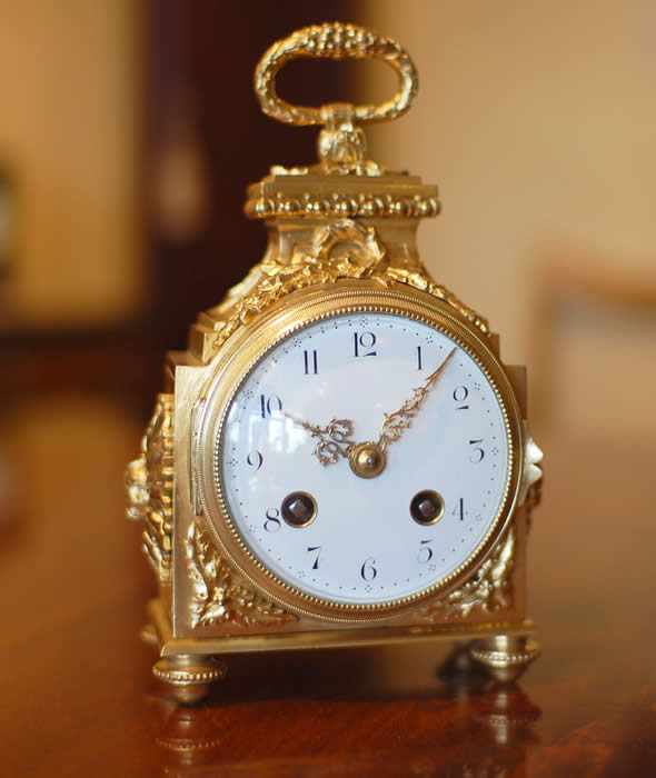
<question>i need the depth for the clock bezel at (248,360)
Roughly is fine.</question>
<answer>About 0.52 metres</answer>
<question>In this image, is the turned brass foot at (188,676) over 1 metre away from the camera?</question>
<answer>No</answer>
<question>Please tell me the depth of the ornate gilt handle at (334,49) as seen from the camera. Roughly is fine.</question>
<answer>About 0.55 metres</answer>
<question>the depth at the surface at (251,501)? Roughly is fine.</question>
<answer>About 0.52 metres</answer>
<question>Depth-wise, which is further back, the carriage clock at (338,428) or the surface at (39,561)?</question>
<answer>The surface at (39,561)</answer>
